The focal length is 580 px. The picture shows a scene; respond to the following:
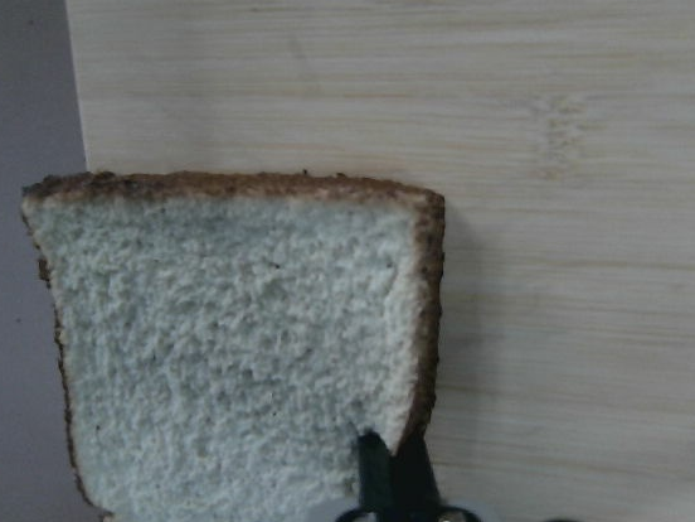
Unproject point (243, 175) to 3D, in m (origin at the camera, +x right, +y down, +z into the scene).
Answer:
(-0.027, -0.022, 0.154)

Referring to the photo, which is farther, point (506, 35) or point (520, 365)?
point (520, 365)

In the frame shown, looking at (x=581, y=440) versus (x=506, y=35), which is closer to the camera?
(x=506, y=35)

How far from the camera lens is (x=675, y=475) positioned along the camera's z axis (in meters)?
0.15

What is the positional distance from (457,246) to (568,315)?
0.03 metres

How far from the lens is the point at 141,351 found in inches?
6.40

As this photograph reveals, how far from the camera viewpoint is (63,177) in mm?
160

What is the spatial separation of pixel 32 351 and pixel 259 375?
0.09 metres

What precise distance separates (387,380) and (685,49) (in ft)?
0.34

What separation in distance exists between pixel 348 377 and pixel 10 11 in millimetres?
141

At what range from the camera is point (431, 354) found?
151 mm

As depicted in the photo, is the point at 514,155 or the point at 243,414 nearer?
the point at 514,155

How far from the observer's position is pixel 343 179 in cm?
14.9

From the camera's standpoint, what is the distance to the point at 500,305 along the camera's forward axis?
152mm

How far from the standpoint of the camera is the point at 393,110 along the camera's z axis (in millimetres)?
145

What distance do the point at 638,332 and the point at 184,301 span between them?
0.12 meters

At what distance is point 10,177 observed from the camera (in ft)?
0.59

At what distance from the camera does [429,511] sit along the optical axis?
11.9 centimetres

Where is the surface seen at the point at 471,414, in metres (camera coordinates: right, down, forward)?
(0.035, 0.043, 0.163)

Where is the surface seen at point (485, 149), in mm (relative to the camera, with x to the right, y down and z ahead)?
(34, -27, 142)

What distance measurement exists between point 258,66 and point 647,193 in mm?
100
